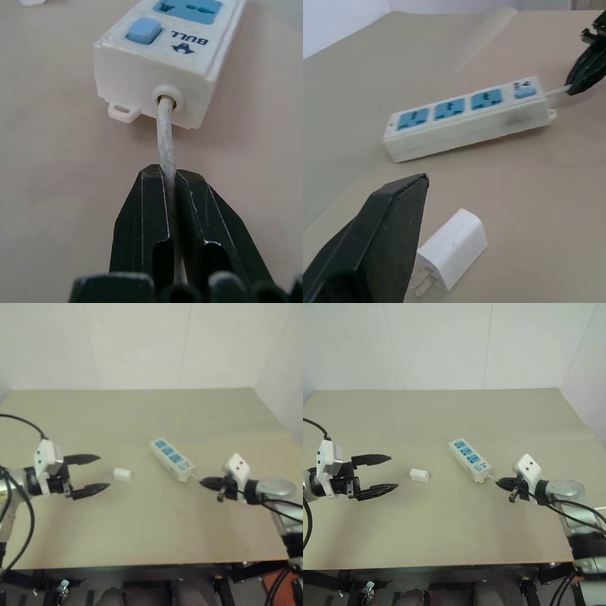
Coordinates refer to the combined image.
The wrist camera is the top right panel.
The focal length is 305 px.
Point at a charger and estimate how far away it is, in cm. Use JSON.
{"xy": [452, 250], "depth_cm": 20.6}
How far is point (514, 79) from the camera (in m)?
0.45
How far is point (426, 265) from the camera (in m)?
0.21
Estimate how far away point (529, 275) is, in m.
0.22
